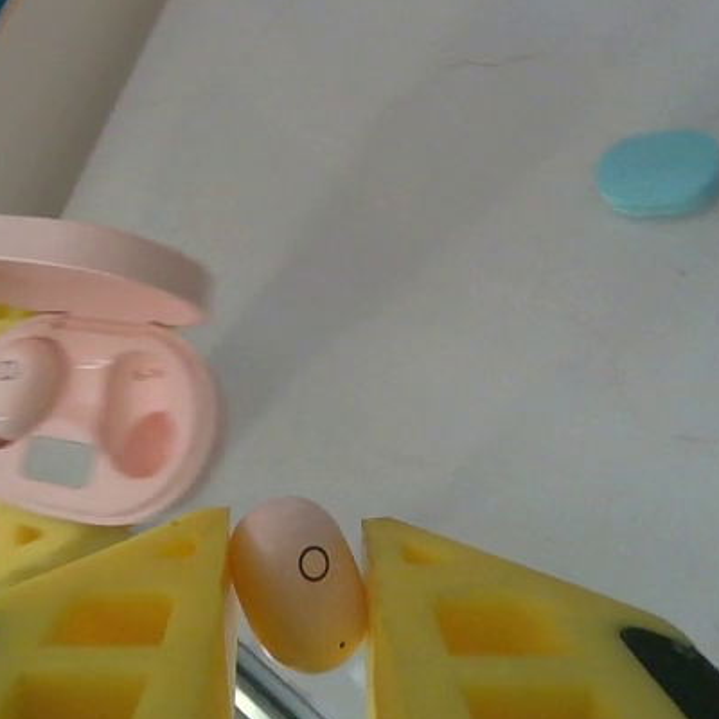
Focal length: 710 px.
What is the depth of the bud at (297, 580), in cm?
8.2
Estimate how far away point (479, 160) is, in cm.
45.5
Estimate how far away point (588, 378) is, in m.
0.367
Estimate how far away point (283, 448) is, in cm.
47.2
